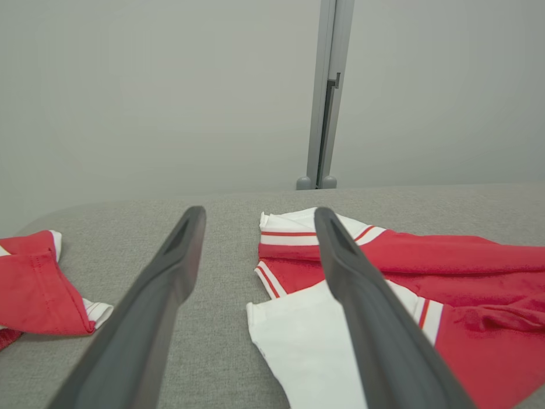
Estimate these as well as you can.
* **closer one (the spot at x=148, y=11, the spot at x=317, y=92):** The spot at x=148, y=11
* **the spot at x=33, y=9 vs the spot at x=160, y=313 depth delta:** 45.2 cm
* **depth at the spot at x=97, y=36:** 55.7 cm
